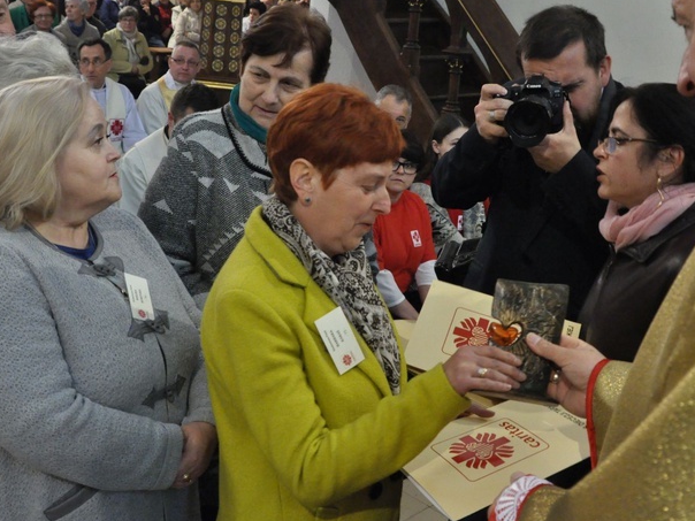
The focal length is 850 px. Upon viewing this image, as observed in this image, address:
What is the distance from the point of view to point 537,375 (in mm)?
1559

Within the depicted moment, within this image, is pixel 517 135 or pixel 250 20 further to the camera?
pixel 250 20

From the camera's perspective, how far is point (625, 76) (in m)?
5.23

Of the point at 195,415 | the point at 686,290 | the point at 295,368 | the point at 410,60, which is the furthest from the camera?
the point at 410,60

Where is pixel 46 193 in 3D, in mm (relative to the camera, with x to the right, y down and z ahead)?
(-616, -137, 1736)

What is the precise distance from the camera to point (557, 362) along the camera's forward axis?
1.57 metres

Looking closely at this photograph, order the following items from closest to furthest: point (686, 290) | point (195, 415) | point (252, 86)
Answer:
point (686, 290)
point (195, 415)
point (252, 86)

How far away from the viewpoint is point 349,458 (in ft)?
4.93

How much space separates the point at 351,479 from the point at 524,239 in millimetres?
1168

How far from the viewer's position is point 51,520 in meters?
1.70

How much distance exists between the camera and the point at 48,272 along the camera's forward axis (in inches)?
66.5

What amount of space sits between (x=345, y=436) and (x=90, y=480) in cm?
55

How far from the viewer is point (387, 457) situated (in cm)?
153

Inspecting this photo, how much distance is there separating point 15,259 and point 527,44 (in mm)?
1607

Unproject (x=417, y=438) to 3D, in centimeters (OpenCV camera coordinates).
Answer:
(13, 32, 154)

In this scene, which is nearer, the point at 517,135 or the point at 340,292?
the point at 340,292

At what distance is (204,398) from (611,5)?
426 cm

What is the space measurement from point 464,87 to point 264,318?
5022 mm

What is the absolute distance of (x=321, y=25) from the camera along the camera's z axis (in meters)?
2.35

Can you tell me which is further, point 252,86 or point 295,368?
point 252,86

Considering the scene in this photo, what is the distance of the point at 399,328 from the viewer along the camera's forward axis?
226 centimetres

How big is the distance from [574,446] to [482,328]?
324 mm

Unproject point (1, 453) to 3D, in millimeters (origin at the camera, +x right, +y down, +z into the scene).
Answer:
(-706, 395, 1733)
